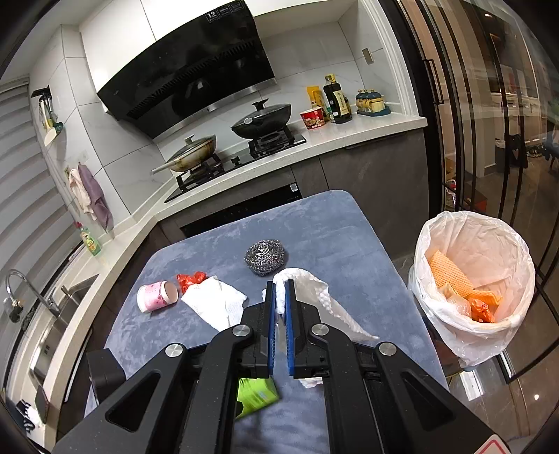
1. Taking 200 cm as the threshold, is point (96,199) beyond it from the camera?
No
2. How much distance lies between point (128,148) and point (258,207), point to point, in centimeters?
88.6 cm
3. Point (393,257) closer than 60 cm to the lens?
No
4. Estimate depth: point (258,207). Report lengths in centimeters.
92.5 cm
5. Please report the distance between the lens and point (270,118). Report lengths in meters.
0.881 m
